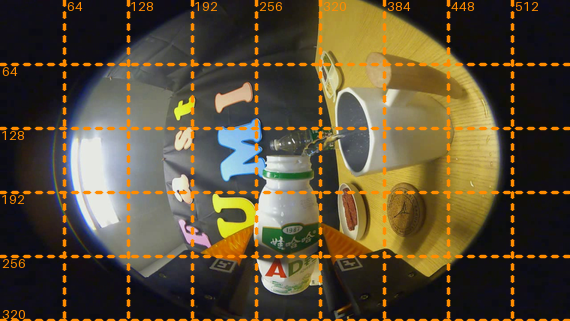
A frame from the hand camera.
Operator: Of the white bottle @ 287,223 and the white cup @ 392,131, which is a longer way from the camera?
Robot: white bottle
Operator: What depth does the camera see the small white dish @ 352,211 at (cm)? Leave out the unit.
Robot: 28.0
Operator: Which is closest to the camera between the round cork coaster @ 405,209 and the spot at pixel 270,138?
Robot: round cork coaster @ 405,209
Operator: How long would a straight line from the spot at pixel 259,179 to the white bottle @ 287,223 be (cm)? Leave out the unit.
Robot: 71.2
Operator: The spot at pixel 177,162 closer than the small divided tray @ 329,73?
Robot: No
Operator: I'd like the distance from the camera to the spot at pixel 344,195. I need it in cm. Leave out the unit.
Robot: 34.2
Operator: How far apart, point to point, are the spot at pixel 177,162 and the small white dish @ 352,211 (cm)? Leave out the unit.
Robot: 120.0
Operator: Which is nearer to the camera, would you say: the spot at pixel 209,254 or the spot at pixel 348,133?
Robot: spot at pixel 209,254
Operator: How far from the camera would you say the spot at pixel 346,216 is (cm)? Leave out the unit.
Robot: 31.7
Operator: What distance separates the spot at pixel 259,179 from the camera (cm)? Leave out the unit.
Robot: 78.4
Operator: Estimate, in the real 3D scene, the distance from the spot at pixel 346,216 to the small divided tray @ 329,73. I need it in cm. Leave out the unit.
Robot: 44.5
